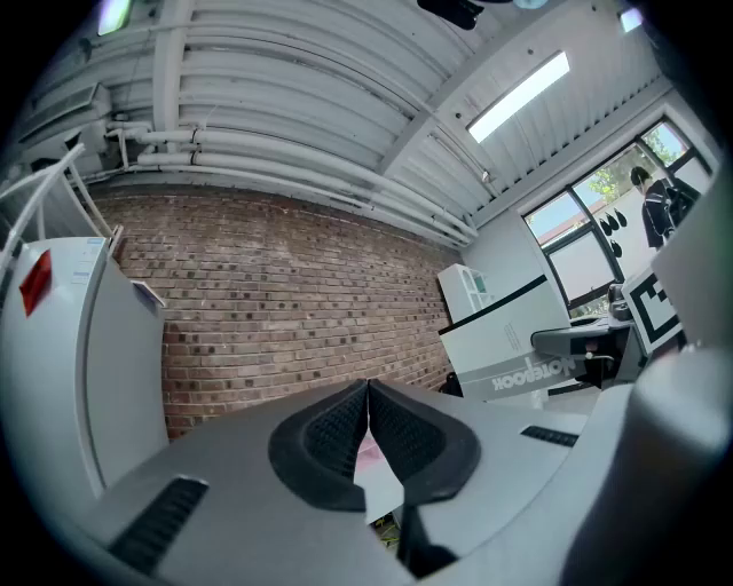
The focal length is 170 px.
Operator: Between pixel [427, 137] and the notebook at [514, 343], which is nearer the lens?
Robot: In the depth comparison of the notebook at [514, 343] and pixel [427, 137], the closer one is the notebook at [514, 343].
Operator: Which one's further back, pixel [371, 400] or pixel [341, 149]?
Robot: From the camera's viewpoint, the farther of pixel [371, 400] and pixel [341, 149] is pixel [341, 149].
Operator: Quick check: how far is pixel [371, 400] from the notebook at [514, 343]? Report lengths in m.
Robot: Between pixel [371, 400] and the notebook at [514, 343], the distance is 0.23 m.
